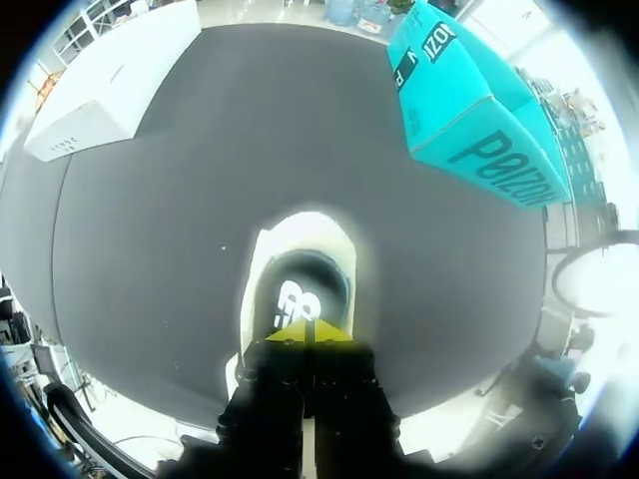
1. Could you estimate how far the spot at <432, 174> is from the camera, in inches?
Approx. 10.1 inches.
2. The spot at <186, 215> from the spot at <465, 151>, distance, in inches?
Approx. 13.6 inches.
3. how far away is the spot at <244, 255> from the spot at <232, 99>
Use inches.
Approx. 8.2 inches.
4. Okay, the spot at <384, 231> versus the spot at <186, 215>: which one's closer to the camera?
The spot at <186, 215>.
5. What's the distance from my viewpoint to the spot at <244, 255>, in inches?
Approx. 8.3 inches.
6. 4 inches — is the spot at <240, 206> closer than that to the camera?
Nope.
